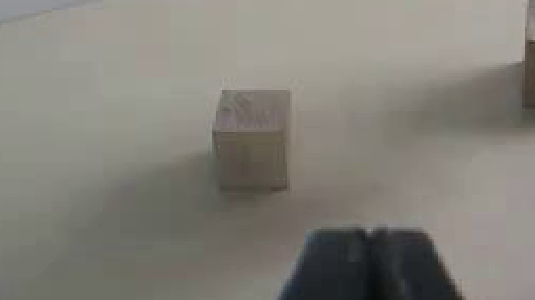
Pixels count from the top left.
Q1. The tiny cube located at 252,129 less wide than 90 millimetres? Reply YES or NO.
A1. YES.

